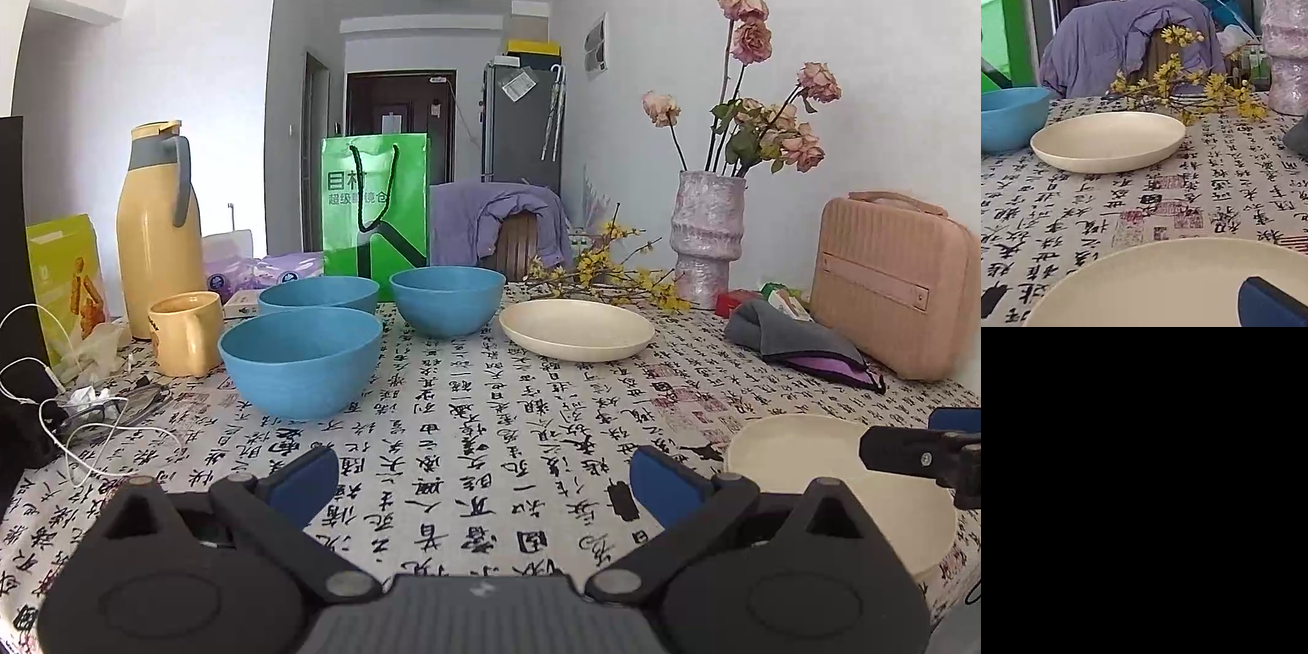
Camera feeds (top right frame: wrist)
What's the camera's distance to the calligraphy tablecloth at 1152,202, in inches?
17.1 inches

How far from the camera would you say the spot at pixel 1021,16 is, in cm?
77.5 centimeters

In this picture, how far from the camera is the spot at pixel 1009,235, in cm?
38.9 centimeters

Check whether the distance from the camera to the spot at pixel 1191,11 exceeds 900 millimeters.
yes

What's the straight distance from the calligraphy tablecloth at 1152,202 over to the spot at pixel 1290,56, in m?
0.369 meters

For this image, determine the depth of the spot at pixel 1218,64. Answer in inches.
52.4 inches

